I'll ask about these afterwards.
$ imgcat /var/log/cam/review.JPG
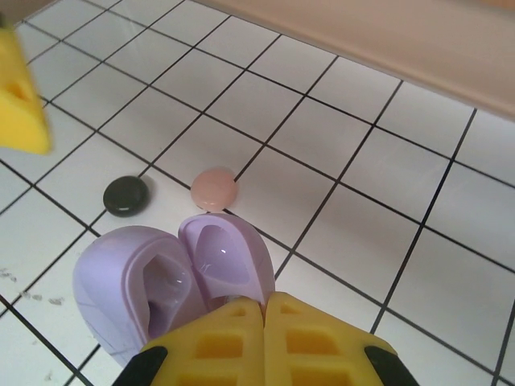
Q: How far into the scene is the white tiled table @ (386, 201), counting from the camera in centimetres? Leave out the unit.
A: 34.9
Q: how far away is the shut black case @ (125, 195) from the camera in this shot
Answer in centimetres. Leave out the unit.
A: 34.3
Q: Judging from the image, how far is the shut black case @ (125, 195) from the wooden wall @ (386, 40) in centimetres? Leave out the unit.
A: 40.7
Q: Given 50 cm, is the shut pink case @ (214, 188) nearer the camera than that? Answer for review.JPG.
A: yes
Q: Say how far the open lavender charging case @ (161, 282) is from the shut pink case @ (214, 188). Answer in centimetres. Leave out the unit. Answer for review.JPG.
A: 26.5
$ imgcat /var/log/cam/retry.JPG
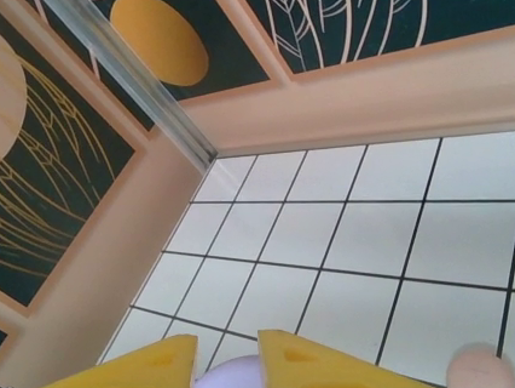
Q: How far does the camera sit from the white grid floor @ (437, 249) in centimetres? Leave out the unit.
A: 51.2
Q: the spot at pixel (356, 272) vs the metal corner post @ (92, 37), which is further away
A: metal corner post @ (92, 37)
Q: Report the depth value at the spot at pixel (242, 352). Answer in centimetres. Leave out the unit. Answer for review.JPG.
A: 6.2
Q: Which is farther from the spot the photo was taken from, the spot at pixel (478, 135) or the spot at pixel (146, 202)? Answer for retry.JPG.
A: spot at pixel (146, 202)
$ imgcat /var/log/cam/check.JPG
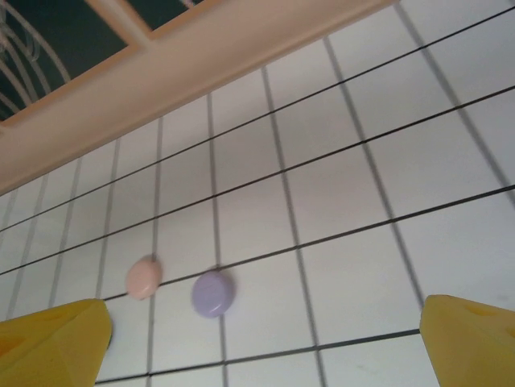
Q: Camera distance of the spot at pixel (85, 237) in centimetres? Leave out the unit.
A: 51.1
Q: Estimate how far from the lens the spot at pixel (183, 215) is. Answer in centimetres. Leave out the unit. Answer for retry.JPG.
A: 81.1
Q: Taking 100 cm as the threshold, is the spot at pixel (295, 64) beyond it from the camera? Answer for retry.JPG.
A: no
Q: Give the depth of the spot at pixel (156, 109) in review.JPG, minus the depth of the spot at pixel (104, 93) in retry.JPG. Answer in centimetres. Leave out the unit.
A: -34.5
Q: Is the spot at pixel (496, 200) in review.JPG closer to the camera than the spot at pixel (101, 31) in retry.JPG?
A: yes
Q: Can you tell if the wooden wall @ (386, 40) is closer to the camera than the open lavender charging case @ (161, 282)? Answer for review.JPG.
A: no
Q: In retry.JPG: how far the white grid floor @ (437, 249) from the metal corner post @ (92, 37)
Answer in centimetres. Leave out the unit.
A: 59.1
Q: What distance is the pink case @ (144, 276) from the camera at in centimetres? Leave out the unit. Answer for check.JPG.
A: 39.8
